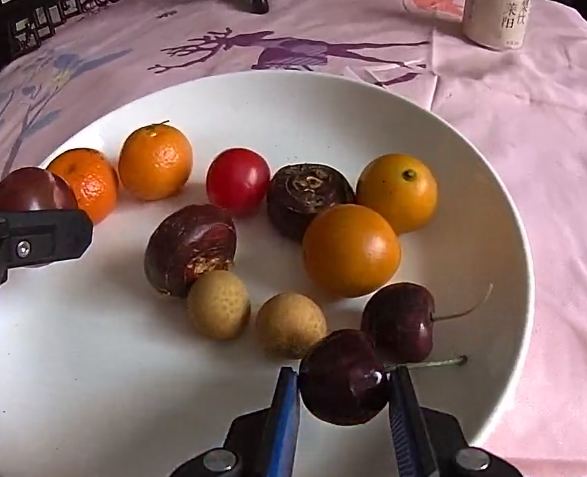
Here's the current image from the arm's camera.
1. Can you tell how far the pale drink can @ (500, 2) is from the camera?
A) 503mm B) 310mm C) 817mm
B) 310mm
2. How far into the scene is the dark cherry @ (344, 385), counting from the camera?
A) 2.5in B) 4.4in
B) 4.4in
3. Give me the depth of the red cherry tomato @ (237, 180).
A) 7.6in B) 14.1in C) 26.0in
A) 7.6in
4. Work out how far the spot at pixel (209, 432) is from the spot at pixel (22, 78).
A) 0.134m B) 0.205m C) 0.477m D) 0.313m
C) 0.477m
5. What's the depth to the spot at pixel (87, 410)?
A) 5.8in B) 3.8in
A) 5.8in
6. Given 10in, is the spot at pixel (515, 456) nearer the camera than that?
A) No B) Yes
B) Yes
